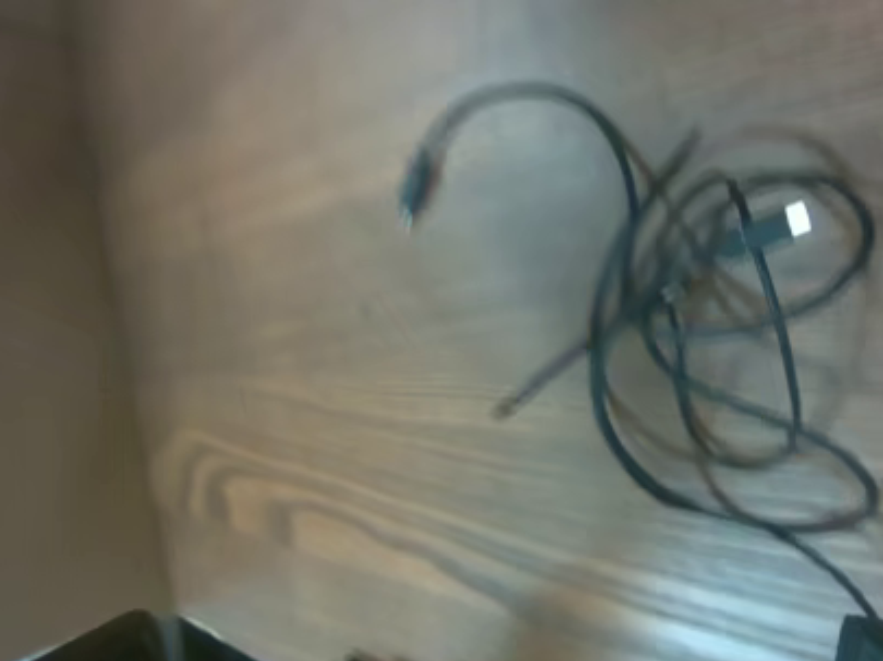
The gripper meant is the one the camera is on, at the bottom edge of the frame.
- distance camera the small plug at (421, 175)
1: 42.0 cm
2: 24.9 cm
- 1
- Find the left/right offset of the small plug at (421, 175) relative to the tips of the gripper.
1: 5.5 cm to the left
2: 5.5 cm to the right
- 1
